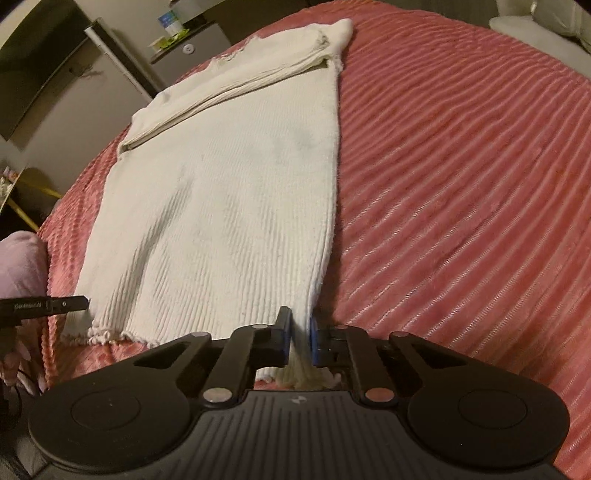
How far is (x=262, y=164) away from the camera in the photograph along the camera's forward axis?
224 mm

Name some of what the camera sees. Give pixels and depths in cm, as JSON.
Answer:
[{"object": "bedspread", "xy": [461, 184], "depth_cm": 15.0}, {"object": "tall white appliance", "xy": [118, 62], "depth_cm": 97.3}, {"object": "grey cabinet", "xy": [188, 51], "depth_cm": 102.4}, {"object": "sweater", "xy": [236, 192], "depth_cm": 21.7}]

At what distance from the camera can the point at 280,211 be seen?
18.8 cm

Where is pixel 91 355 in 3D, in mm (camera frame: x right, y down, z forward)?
(-212, 109, 204)

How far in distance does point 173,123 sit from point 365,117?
303 millimetres

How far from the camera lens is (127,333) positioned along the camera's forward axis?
185mm

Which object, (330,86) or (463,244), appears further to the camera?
(330,86)

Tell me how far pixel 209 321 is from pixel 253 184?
0.112 meters

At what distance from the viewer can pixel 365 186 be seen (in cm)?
17.6

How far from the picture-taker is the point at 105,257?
0.255 metres

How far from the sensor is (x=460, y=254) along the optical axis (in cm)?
13.2

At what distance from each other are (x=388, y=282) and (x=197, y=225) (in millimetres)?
155

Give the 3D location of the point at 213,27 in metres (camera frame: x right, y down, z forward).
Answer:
(-0.430, -1.099, 0.981)

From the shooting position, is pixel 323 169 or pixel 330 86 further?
pixel 330 86

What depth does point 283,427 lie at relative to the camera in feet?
0.153

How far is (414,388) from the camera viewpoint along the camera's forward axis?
0.061 meters

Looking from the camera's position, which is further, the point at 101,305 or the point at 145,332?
the point at 101,305

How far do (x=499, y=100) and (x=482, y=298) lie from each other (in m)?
0.183
